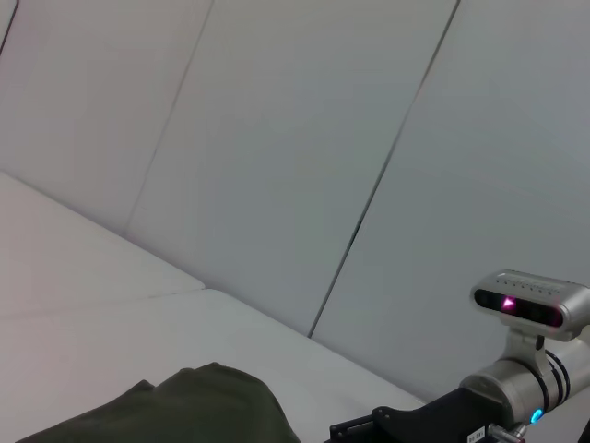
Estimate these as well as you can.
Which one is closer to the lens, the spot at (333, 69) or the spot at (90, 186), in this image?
The spot at (333, 69).
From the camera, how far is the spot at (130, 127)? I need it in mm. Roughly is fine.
Roughly 983 mm.
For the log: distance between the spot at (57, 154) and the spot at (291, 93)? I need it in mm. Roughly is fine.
Roughly 459 mm.
